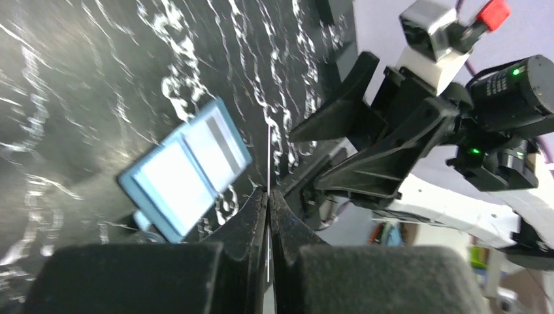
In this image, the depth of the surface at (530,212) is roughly 363 mm.
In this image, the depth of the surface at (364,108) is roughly 308 mm.
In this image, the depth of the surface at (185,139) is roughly 321 mm.
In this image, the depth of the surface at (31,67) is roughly 216 mm.
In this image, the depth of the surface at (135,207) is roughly 290 mm.
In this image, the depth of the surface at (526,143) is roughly 316 mm.
